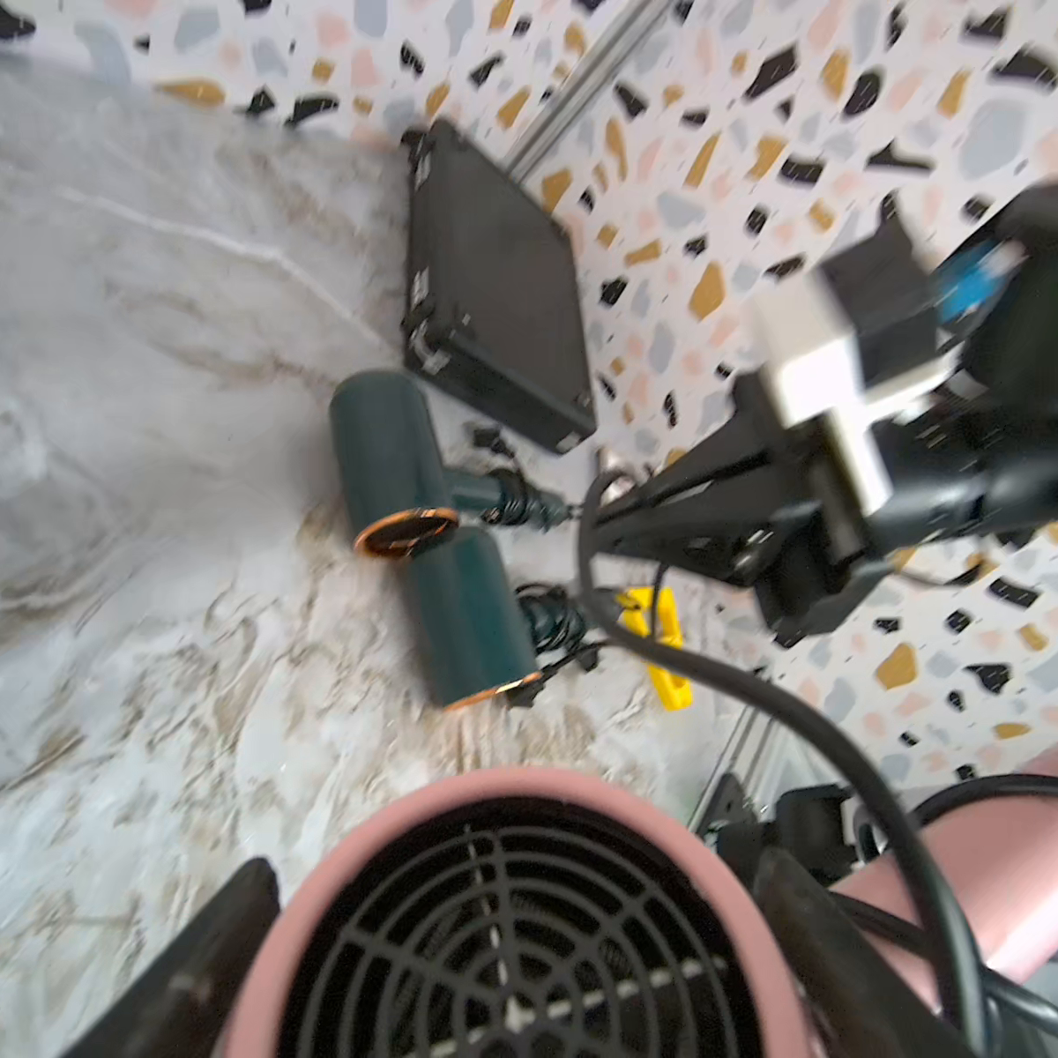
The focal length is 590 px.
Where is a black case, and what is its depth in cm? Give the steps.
Pixel: (495, 339)
Edge pixels: (463, 137), (505, 425)
Size in pixels = sqrt((505 - 463)^2 + (425 - 137)^2) = 291 px
Physical size: about 28.5 cm
Depth = focal length * physical size / size in pixels = 590 * 28.5 / 291 = 57.8 cm
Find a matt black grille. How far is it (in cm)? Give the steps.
Pixel: (518, 935)
Edge pixels: (317, 928), (720, 928)
Size in pixels = 720 - 317 = 403 px
Physical size: about 5.0 cm
Depth = focal length * physical size / size in pixels = 590 * 5.0 / 403 = 7.3 cm
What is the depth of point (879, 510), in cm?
22.8
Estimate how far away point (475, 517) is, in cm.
48.8
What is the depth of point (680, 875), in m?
0.08
